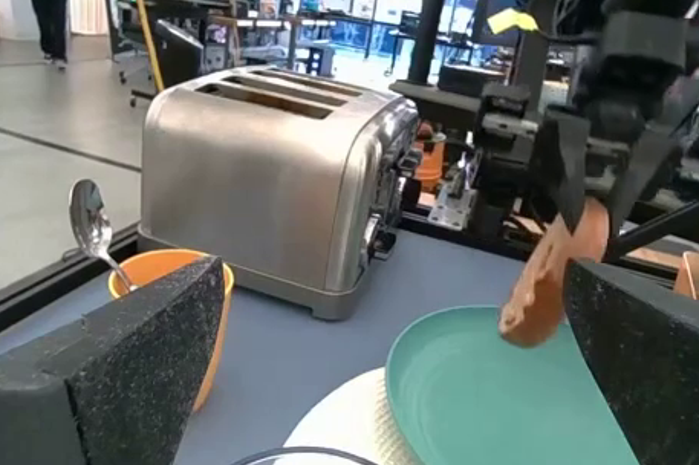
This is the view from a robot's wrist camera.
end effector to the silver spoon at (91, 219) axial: 0.19 m
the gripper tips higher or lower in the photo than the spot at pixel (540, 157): lower
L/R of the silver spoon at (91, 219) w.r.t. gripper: left
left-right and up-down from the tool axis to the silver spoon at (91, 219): left 0.18 m, down 0.06 m
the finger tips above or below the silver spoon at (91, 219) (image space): below
